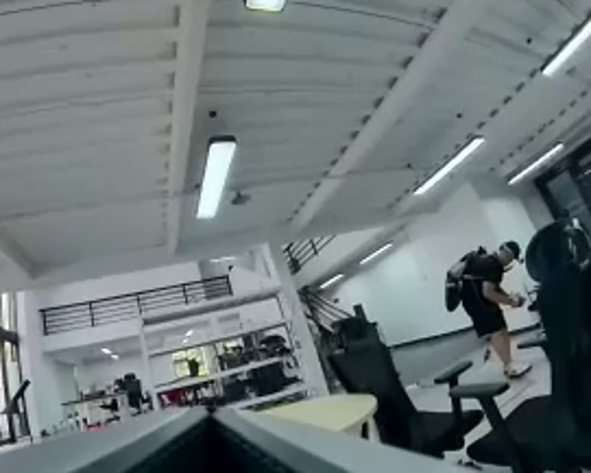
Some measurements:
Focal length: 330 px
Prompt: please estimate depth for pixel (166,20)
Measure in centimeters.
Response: About 156.7 centimeters from the camera.

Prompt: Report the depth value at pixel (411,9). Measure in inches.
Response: Approximately 84.5 inches.

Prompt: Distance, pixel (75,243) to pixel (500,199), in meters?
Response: Estimated: 6.744 meters.

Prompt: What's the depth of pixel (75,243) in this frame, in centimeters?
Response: Depth: 333.6 centimeters.

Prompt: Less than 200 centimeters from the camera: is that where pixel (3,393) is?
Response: No

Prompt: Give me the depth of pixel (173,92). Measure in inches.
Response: About 80.4 inches from the camera.

